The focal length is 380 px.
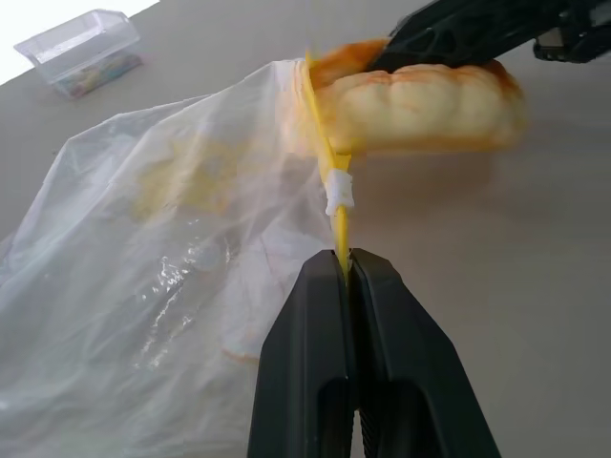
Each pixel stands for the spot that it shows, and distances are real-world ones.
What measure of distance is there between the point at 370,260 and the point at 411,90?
3.07 inches

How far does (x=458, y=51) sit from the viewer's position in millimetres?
147

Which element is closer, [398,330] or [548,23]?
[398,330]

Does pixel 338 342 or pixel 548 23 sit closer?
pixel 338 342

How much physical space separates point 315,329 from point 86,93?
47.4 cm

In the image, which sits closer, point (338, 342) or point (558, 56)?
point (338, 342)

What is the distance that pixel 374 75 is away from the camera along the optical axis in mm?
143

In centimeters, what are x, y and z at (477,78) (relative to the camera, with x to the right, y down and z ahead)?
(6.3, -5.6, 13.7)

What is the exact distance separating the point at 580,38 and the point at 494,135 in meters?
0.052

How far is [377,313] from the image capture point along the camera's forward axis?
2.67 inches

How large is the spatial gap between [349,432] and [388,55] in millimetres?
142

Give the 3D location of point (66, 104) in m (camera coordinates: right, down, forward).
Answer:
(-0.270, -0.144, 0.422)

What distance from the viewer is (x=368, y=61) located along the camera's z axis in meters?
0.156

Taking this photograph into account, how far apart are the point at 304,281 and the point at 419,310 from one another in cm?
2.3

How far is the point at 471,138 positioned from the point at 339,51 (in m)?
0.066

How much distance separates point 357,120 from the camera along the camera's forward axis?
13.4cm

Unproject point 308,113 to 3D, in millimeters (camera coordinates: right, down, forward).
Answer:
(1, -44, 139)

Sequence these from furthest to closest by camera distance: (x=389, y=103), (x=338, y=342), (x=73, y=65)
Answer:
(x=73, y=65) → (x=389, y=103) → (x=338, y=342)

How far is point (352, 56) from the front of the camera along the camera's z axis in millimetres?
157

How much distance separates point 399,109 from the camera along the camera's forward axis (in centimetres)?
13.3

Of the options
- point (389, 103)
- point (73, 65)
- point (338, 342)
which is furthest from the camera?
point (73, 65)

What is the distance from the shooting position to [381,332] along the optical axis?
0.213 ft

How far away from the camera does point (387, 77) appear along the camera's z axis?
0.141m
